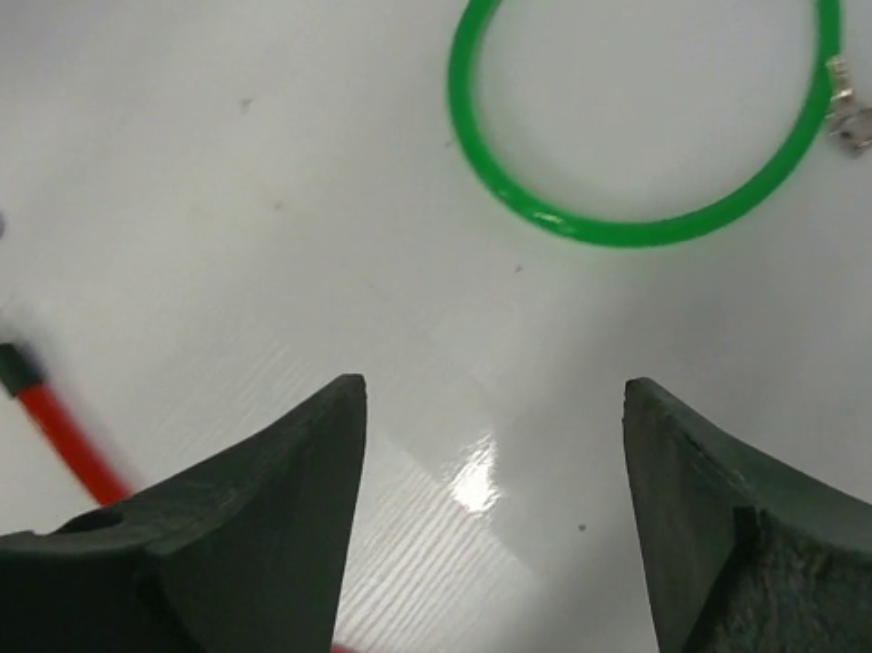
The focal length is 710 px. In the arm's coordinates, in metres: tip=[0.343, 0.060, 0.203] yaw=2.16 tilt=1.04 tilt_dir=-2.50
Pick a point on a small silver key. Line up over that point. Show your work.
Small silver key: pixel (856, 126)
Where the gripper would land: (535, 412)
Gap right in the image ≈ 0.157 m
Gap up in the image ≈ 0.136 m
Image right, in the arm's axes = (cos(yaw), sin(yaw)) = (cos(2.16), sin(2.16)) = (-0.556, 0.831)
Image up, in the arm's axes = (-sin(yaw), cos(yaw)) = (-0.831, -0.556)
Move = gap right × image right + gap up × image up = 0.157 × (-0.556, 0.831) + 0.136 × (-0.831, -0.556) = (-0.200, 0.055) m
Target = tip + move = (0.343, 0.060) + (-0.200, 0.055) = (0.143, 0.115) m
Distance to move = √((-0.200)² + 0.055²) = 0.207 m
Lined up before the move (within 0.02 m)? 0.207 ≥ 0.02, so no
